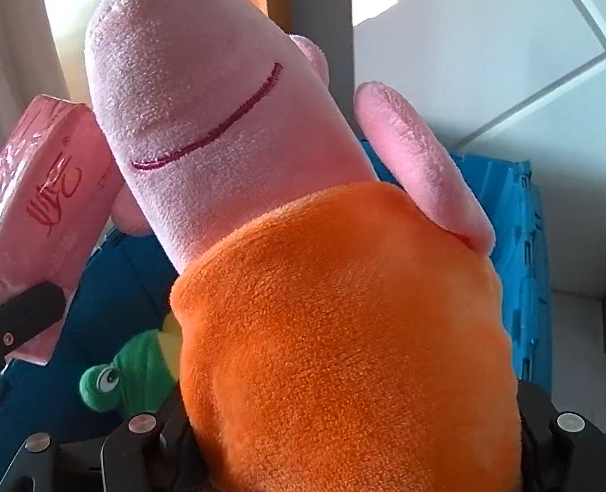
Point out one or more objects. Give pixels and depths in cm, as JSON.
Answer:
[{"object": "half-filled blue crate", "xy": [518, 226], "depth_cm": 31.8}, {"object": "pig toy", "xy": [340, 315], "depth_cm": 7.6}]

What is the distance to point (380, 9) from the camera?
1.458ft

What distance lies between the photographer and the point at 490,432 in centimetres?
6.8

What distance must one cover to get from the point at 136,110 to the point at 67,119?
8.0cm

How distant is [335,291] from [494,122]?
51.2 centimetres

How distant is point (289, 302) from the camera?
7.9 centimetres

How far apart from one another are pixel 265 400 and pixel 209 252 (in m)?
0.035

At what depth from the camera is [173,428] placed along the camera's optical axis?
0.082 m

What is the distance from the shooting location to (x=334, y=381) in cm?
7.2

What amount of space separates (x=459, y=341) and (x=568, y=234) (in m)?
0.601

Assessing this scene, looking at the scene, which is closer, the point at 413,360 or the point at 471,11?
the point at 413,360

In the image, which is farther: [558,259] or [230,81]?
[558,259]

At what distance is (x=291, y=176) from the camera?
9.3cm

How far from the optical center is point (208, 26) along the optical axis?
0.086m

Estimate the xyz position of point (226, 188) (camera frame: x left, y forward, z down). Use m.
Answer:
(0.018, 0.091, -0.014)

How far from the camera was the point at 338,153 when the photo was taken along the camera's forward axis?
0.328ft

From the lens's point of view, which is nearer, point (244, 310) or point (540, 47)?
point (244, 310)

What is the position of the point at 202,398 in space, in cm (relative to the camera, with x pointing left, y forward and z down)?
(2.4, 8.3, 3.5)
